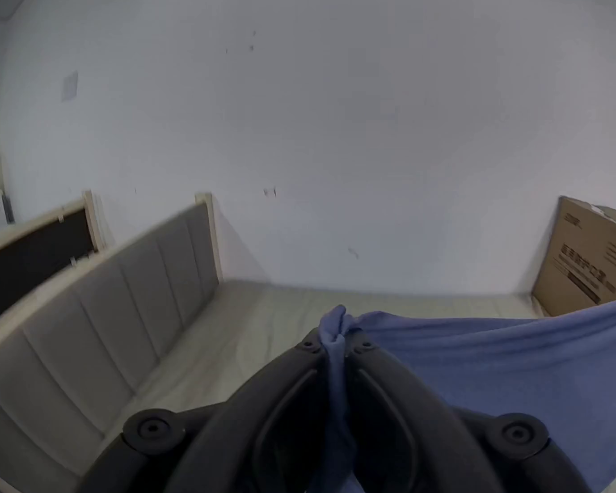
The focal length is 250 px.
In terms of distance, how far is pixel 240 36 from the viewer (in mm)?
701

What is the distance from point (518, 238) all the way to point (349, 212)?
75.2 cm

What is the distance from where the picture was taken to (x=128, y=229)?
1.142 meters

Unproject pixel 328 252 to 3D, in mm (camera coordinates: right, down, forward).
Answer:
(80, 23, 1000)

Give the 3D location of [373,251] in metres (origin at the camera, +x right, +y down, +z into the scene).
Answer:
(0.252, 0.021, 0.967)

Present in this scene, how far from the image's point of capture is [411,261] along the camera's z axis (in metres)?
0.957

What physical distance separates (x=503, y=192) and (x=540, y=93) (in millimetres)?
450

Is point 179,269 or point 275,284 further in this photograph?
point 275,284

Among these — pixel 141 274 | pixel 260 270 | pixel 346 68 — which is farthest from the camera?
pixel 260 270

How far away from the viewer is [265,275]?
3.586ft

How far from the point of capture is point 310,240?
99.1 centimetres

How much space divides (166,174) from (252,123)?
46.2 cm

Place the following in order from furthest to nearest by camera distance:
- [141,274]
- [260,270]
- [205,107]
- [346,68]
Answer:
1. [260,270]
2. [205,107]
3. [346,68]
4. [141,274]

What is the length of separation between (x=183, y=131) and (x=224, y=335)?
78.7 cm

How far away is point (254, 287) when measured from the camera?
105.7 cm

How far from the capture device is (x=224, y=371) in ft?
2.182

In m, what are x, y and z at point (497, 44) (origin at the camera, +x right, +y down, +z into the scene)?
(0.668, -0.723, 0.529)

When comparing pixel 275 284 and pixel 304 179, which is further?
pixel 275 284

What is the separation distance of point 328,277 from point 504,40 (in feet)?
3.905

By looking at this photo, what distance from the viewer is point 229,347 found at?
754 mm

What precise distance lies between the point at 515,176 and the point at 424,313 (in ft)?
2.140

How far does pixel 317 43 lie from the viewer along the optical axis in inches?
26.73

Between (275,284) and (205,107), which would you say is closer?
(205,107)
